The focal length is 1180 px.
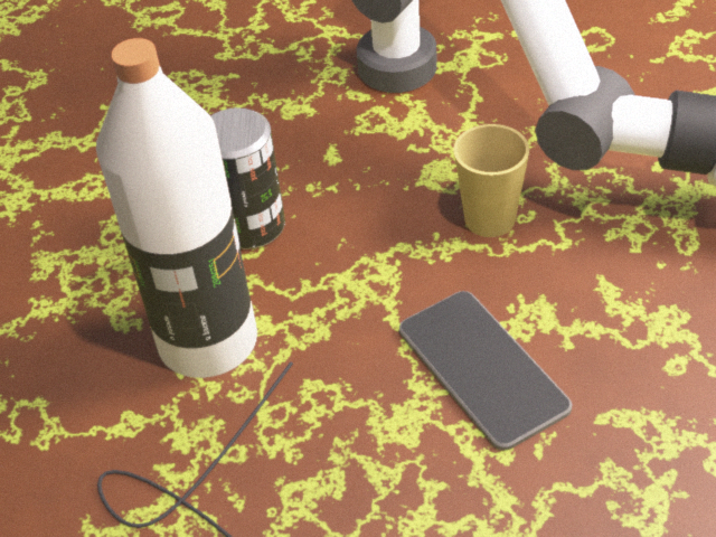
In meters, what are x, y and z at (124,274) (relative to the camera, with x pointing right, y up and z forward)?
(-0.216, -0.006, 1.096)

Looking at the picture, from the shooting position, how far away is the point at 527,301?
1041 millimetres

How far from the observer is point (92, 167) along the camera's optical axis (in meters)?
1.20

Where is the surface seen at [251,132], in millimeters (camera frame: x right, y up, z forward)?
(-93, 119, 1033)

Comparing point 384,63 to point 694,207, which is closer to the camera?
point 694,207

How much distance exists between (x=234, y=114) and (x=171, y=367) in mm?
230

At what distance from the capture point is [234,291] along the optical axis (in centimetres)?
95.9

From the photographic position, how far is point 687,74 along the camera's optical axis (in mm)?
1234

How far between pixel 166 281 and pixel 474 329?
0.27m

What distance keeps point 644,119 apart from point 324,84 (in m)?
0.38

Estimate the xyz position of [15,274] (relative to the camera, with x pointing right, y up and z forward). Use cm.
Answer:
(-32.1, -0.6, 110.6)

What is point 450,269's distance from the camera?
1.07 metres

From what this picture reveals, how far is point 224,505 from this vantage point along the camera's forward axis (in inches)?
36.31

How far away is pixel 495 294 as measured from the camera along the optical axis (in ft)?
3.44

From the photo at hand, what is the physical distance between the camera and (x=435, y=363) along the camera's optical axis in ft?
3.25

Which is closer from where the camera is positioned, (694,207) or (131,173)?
(131,173)

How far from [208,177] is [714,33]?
2.203 ft

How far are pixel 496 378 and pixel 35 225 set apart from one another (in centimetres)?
48.0

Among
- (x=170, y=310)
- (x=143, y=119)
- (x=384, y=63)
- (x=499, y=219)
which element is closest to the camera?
(x=143, y=119)

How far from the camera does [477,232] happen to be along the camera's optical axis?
3.596 ft

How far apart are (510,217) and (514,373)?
170 mm

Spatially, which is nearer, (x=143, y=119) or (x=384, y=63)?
(x=143, y=119)

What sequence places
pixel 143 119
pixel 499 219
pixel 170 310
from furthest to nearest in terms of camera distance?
pixel 499 219
pixel 170 310
pixel 143 119
